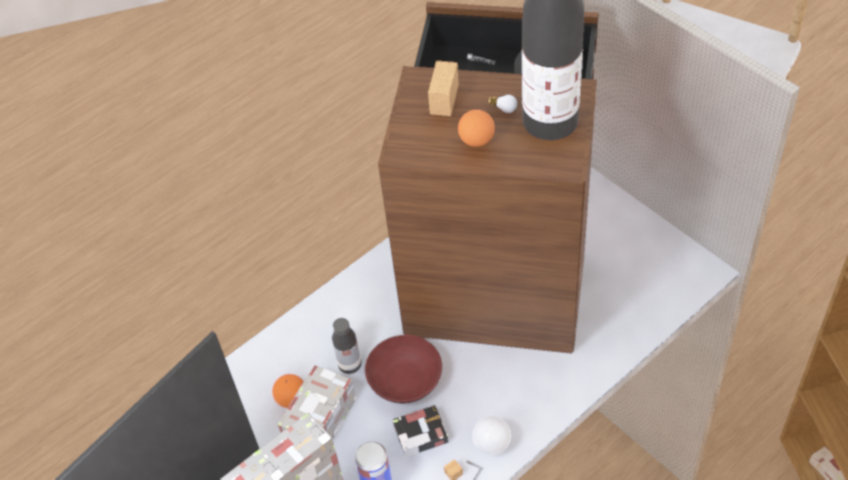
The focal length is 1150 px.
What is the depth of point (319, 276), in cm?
341.8
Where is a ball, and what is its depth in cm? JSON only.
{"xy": [476, 128], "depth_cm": 176.4}
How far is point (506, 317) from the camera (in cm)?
207.0
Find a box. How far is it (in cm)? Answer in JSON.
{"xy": [321, 400], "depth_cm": 202.1}
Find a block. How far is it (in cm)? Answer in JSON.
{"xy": [453, 470], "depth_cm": 197.4}
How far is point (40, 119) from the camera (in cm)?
390.3
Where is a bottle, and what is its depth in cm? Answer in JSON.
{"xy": [346, 347], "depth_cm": 206.2}
